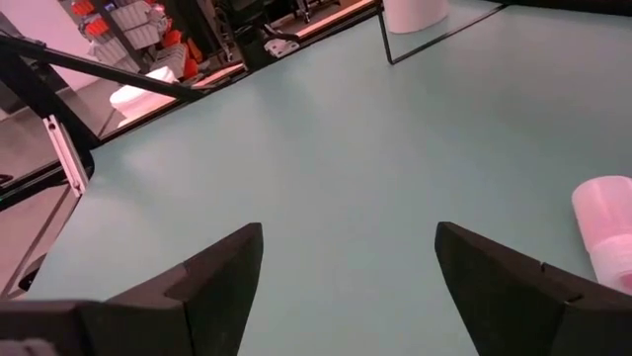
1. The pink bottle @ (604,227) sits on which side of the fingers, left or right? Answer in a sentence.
With the gripper as reference, the pink bottle @ (604,227) sits to the right.
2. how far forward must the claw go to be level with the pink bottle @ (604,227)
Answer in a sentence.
Projected onto the approach axis, the distance from the fingertips to the pink bottle @ (604,227) comes to 2.2 inches.
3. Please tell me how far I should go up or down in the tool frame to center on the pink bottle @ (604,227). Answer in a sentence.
For the arm to point straight at the pink bottle @ (604,227), its up/down shift in the gripper's frame is 1.2 inches down.
